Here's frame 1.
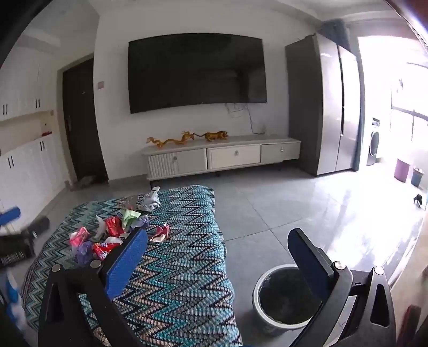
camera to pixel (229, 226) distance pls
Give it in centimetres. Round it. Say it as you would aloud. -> one hundred ten centimetres
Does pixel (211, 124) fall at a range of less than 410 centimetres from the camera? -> yes
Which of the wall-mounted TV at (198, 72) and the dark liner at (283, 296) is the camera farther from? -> the wall-mounted TV
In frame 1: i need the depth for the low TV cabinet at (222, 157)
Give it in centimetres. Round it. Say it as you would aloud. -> one hundred sixty-eight centimetres
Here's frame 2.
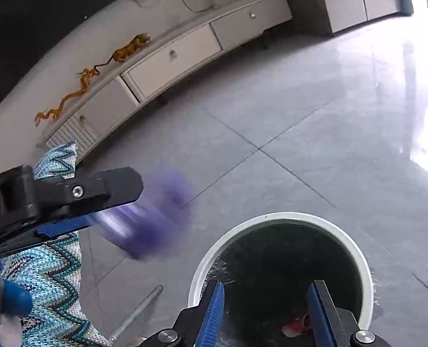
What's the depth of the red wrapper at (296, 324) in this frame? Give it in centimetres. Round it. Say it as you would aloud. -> thirty-eight centimetres
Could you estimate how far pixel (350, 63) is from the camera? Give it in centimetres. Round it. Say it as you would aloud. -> one hundred eight centimetres
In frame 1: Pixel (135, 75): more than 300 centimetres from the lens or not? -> no
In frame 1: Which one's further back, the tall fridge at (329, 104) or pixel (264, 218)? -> the tall fridge at (329, 104)
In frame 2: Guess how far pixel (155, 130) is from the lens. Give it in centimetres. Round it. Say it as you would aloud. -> one hundred forty centimetres
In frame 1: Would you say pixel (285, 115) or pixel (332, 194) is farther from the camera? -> pixel (285, 115)
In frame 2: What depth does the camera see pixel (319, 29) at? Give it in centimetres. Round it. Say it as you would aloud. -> one hundred forty-three centimetres
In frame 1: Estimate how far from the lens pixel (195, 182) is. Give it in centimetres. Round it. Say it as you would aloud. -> one hundred seventy-three centimetres
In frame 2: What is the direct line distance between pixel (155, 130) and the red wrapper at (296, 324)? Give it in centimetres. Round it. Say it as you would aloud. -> one hundred twenty-three centimetres
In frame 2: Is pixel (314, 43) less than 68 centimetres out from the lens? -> no
